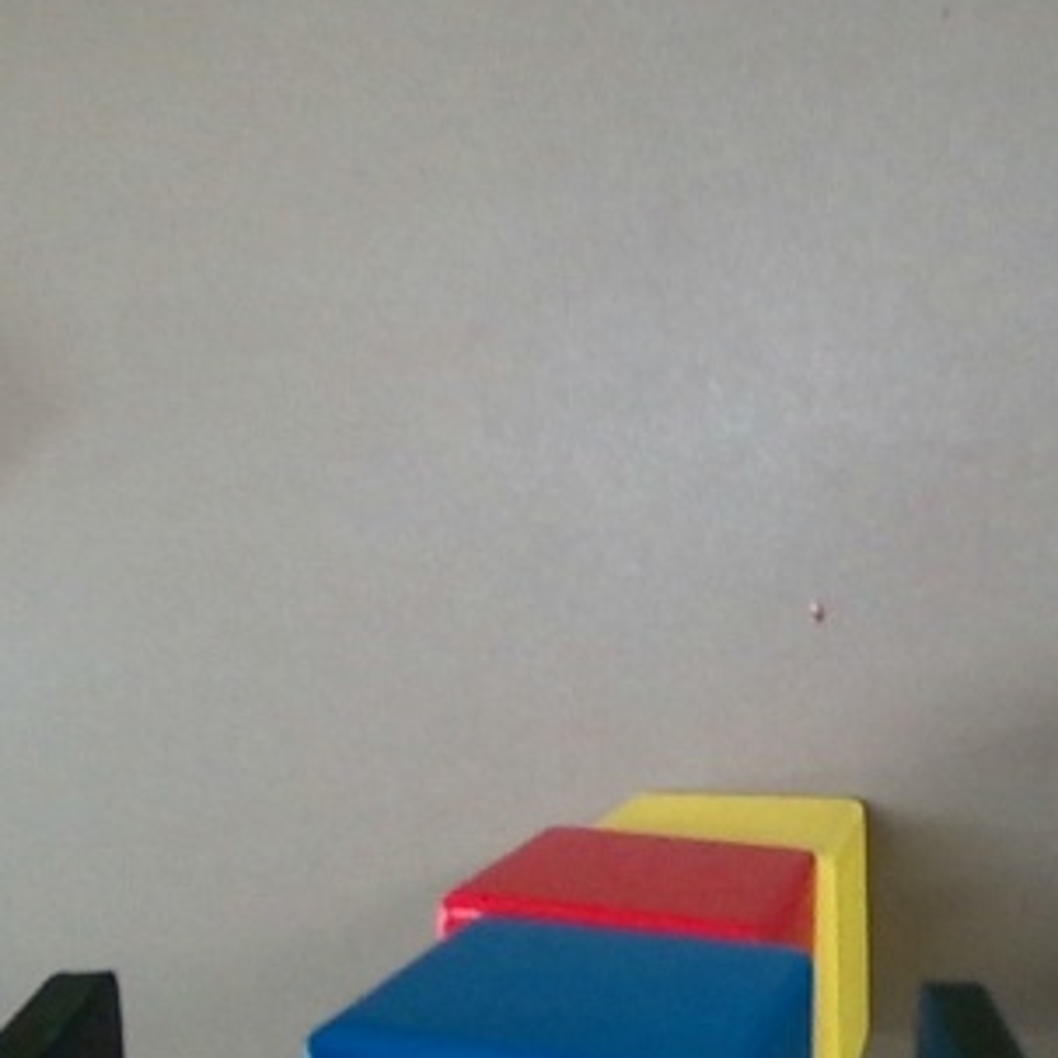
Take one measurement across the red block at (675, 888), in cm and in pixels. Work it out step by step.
True size ~ 5.3 cm
Endpoints: (467, 880), (812, 894)
Size in the image = sqrt((812 - 467)**2 + (894 - 880)**2) = 345 px
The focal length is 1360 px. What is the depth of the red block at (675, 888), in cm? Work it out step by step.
Depth = focal length * true size / size in the image = 1360 * 5.3 / 345 = 20.9 cm
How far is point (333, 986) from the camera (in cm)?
31.7
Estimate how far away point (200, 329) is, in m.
0.33
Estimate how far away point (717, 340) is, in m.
0.29
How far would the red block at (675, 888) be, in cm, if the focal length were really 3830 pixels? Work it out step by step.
Depth = focal length * true size / size in the image = 3830 * 5.3 / 345 = 58.8 cm
